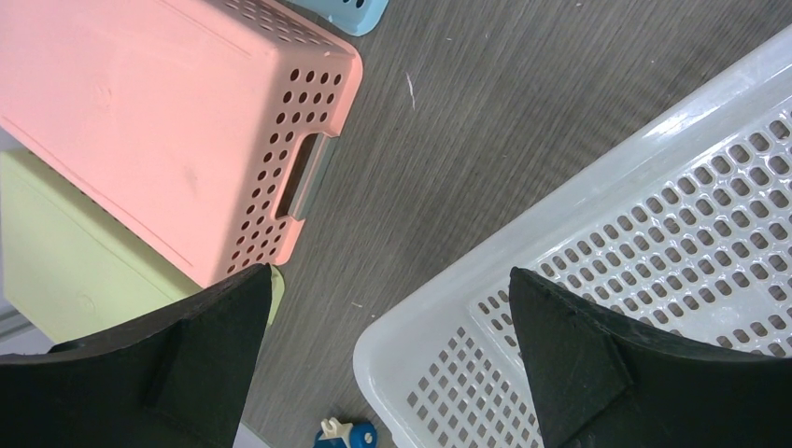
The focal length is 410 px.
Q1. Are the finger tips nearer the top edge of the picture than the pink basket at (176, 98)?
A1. No.

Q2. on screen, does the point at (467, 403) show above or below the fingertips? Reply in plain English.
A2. In the image, the point at (467, 403) is below the fingertips.

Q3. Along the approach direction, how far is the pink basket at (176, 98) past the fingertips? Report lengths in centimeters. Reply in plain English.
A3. Along the tool axis, the pink basket at (176, 98) sits beyond the tool tip by 15.3 centimeters.

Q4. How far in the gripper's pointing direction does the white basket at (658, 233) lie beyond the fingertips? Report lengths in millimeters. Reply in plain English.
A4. Along where the gripper points, the separation between its tips and the white basket at (658, 233) is 74 millimeters.

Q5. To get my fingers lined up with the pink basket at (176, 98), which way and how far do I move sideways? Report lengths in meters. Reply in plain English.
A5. In the left-right direction, the pink basket at (176, 98) is displaced from the claw by 0.142 meters to the left.

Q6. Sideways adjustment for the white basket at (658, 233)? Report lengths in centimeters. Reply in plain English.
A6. Relative to the jaws, the side-to-side position of the white basket at (658, 233) is 16.6 centimeters to the right.

